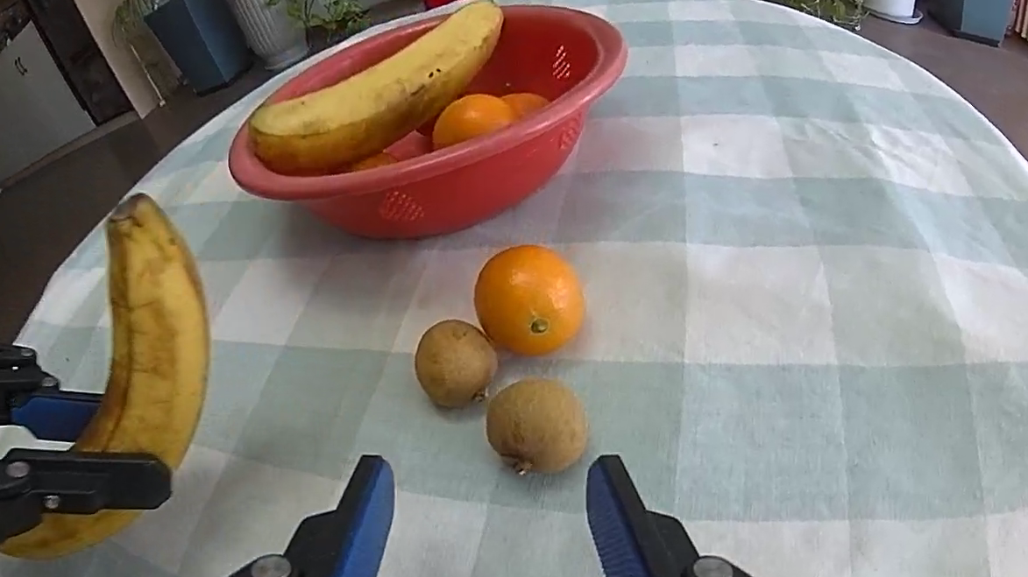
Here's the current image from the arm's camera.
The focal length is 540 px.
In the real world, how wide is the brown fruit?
2.9 cm
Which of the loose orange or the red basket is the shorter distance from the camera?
the loose orange
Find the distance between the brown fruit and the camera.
14.2 cm
